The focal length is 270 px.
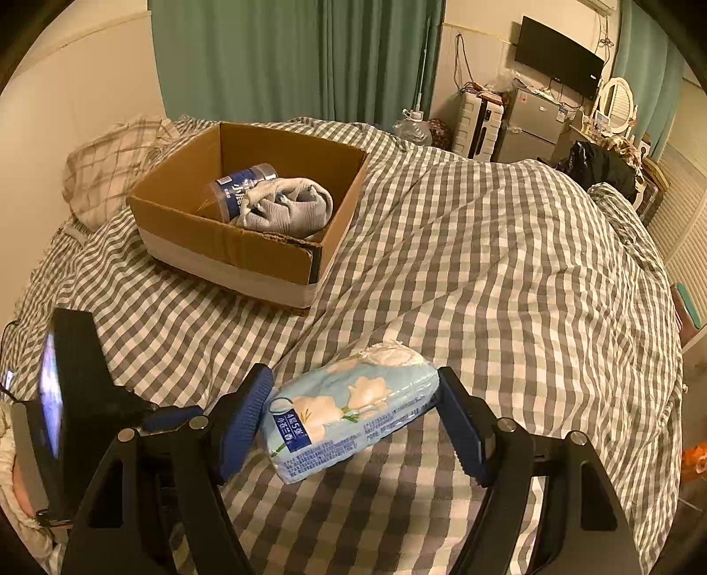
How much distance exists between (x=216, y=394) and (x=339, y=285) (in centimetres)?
17.1

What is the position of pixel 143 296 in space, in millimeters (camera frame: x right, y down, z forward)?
(-225, 0, 229)

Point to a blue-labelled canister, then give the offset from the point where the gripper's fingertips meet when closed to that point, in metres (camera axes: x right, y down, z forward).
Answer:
(239, 186), offset (-0.139, -0.169, 0.159)

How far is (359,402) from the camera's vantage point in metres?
0.09

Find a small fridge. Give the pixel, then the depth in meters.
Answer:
(530, 128), 1.260 meters

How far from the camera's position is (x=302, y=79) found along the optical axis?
1484 millimetres

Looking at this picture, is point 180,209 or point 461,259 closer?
point 461,259

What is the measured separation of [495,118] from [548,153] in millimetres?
470

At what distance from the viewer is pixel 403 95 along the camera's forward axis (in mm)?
1727

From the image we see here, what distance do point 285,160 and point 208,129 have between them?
0.392 ft

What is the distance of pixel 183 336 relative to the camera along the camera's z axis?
234 mm

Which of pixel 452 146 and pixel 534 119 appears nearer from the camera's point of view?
pixel 534 119

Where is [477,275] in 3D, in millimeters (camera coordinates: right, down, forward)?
(105, -17, 214)

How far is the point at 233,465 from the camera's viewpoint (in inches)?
2.56

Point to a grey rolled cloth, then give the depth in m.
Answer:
(287, 208), 0.195 m

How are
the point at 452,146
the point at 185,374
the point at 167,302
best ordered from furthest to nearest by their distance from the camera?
the point at 452,146, the point at 167,302, the point at 185,374

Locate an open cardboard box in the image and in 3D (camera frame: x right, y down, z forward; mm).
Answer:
[248, 248], at (-85, -38, 205)

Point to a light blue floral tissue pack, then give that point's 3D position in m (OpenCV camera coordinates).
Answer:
(349, 416), at (-0.001, 0.041, 0.087)

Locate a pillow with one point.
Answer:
(106, 164)

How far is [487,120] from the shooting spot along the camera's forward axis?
1320mm

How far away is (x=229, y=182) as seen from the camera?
0.933ft

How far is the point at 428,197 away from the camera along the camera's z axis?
0.33 metres

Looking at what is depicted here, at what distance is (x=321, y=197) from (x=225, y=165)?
0.24 meters
